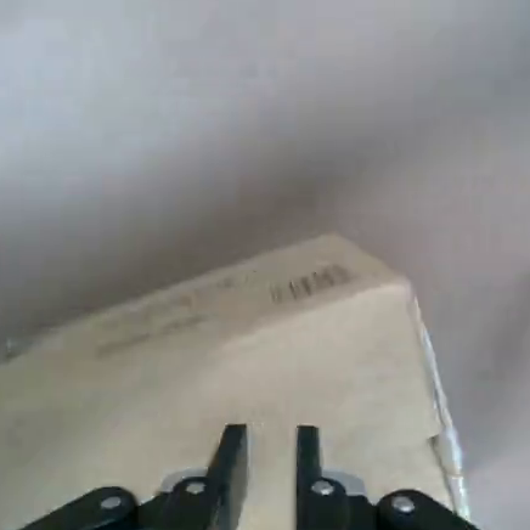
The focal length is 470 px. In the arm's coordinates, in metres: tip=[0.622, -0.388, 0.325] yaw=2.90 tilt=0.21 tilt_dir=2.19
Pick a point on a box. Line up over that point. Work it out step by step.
Box: at (272, 353)
Where the gripper would land: (252, 325)
Error right in the image ≈ 0.011 m
Error up in the image ≈ -0.015 m
Image right, in the arm's axes = (cos(yaw), sin(yaw)) = (cos(2.90), sin(2.90)) = (-0.971, 0.239)
Image up, in the arm's axes = (-sin(yaw), cos(yaw)) = (-0.239, -0.971)
Move = error right × image right + error up × image up = 0.011 × (-0.971, 0.239) + (-0.015) × (-0.239, -0.971) = (-0.007, 0.017) m
Goal = tip + move = (0.622, -0.388) + (-0.007, 0.017) = (0.615, -0.371) m
Distance to move = √((-0.007)² + 0.017²) = 0.018 m
Already lined up (within 0.02 m)? 0.018 < 0.02, so yes
